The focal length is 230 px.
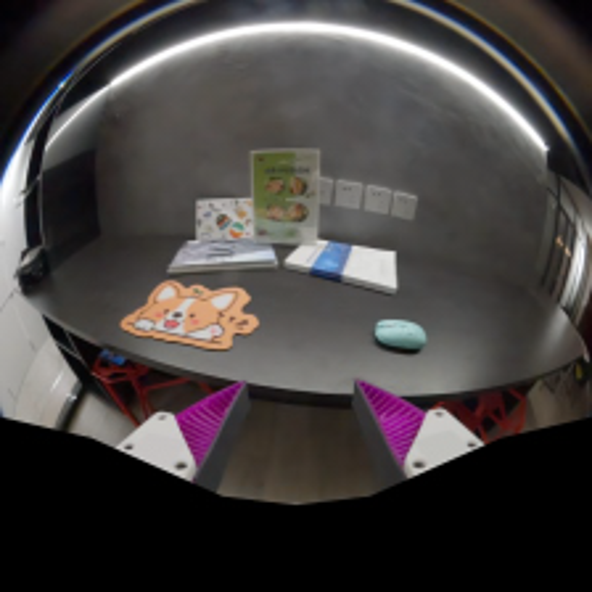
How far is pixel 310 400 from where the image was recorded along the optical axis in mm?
315

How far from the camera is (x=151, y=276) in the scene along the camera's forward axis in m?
0.545

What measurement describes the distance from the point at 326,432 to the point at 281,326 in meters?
0.991

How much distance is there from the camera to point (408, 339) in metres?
0.381

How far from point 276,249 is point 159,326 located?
1.511 ft

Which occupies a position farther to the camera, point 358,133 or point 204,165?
point 204,165

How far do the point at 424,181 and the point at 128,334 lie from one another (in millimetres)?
957

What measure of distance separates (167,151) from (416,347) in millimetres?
1009

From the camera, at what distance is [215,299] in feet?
1.542

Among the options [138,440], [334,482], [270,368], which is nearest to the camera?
[138,440]

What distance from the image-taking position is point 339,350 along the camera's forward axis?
38.2 centimetres

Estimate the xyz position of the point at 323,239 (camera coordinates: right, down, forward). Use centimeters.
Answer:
(9.7, -20.0, 80.4)

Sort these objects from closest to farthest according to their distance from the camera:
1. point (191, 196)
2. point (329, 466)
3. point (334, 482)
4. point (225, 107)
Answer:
1. point (225, 107)
2. point (191, 196)
3. point (334, 482)
4. point (329, 466)

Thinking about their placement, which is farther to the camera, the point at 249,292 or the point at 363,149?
the point at 363,149

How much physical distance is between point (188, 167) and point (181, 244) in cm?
29.5

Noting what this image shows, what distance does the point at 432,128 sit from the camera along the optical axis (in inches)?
20.91

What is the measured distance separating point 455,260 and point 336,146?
2.096 ft

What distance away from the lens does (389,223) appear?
2.446ft

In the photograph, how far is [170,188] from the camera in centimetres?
73.8

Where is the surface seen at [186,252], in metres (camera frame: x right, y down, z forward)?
(-0.340, -0.133, 0.649)

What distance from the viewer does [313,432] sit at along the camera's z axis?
1104mm

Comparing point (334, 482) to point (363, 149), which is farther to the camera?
point (334, 482)

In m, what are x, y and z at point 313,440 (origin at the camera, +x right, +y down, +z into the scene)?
(0.089, 0.772, 1.059)
